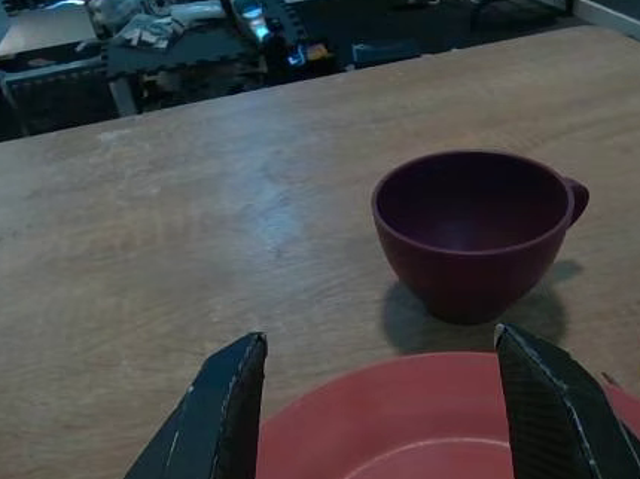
From where the picture was taken, the spot at pixel (253, 356) is about 94 mm away.
The estimated distance from the spot at pixel (61, 146) to the spot at pixel (633, 103) is 501 mm.
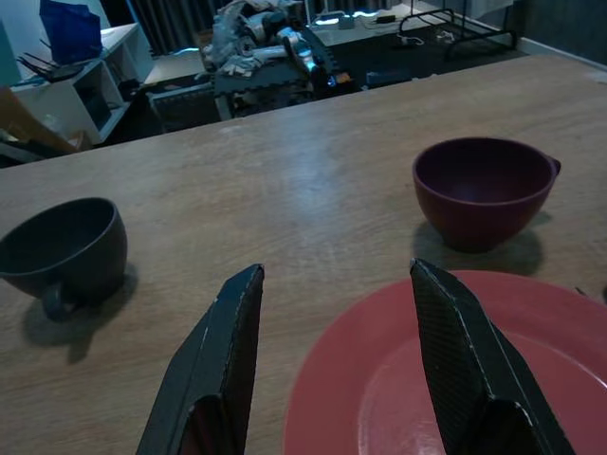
From where the picture was taken, the spot at pixel (433, 110) is about 520 mm away.
The estimated distance from the spot at pixel (367, 321) to the spot at pixel (411, 242) is 102 mm.
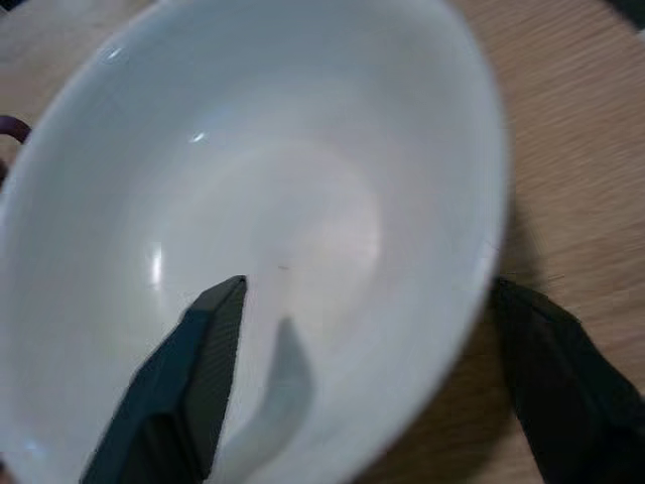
From where the picture was taken, the spot at pixel (620, 395) is about 66 mm away.
The estimated distance from the spot at pixel (154, 436) to the spot at pixel (486, 90) is 88 mm.
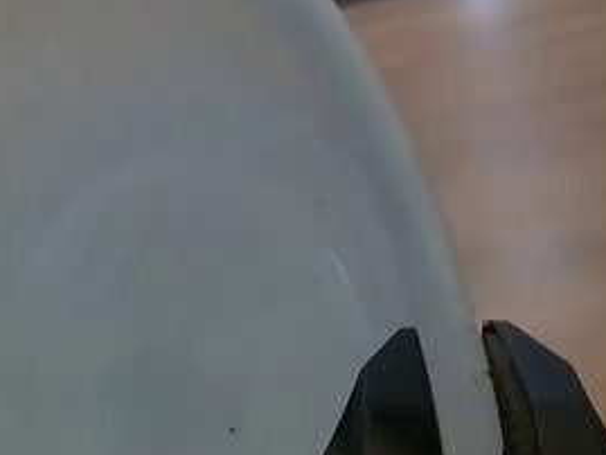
From where the picture was taken, the spot at pixel (303, 43) is about 79 mm away.
The estimated distance from the spot at pixel (303, 43) to the spot at pixel (43, 311) is 84 mm.
